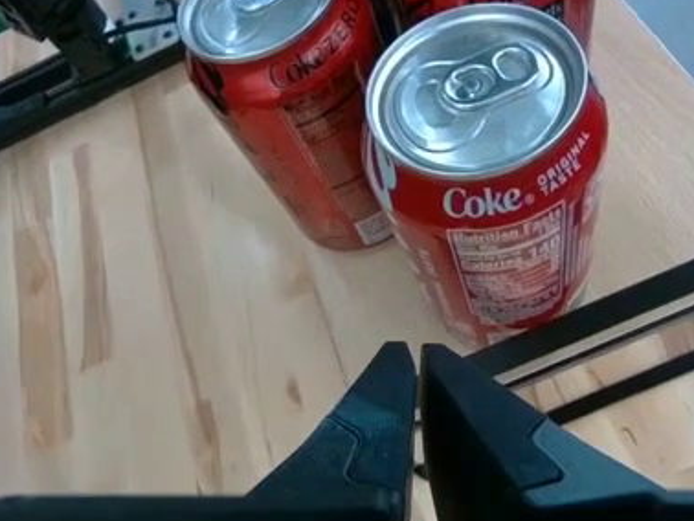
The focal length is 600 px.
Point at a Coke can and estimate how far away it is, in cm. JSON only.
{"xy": [487, 167], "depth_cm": 13.8}
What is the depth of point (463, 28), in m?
0.16
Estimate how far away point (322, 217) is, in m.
0.24
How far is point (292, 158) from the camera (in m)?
0.21
